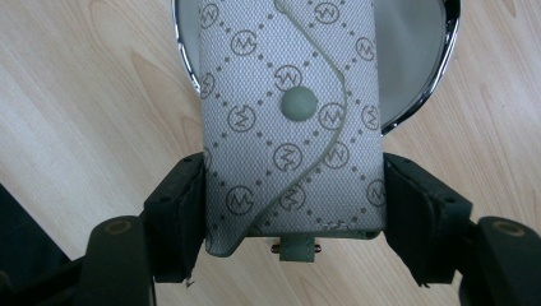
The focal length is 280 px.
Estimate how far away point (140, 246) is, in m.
0.06
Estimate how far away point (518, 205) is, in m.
0.26
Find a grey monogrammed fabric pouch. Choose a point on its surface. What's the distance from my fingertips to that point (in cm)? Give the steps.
Where the fingertips would meet: pixel (292, 168), depth ≈ 11.2 cm
Grey monogrammed fabric pouch: pixel (290, 115), depth ≈ 8.2 cm
Ahead = object depth − fingertip depth = 8.2 − 11.2 = -3.0 cm
Right of the fingertips ≈ -0.3 cm
Down from the fingertips ≈ -1.8 cm
Straight-line distance = √(ahead² + right² + down²) = √((-3.0)² + (-0.3)² + (-1.8)²) = 3.5 cm
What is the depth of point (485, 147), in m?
0.25
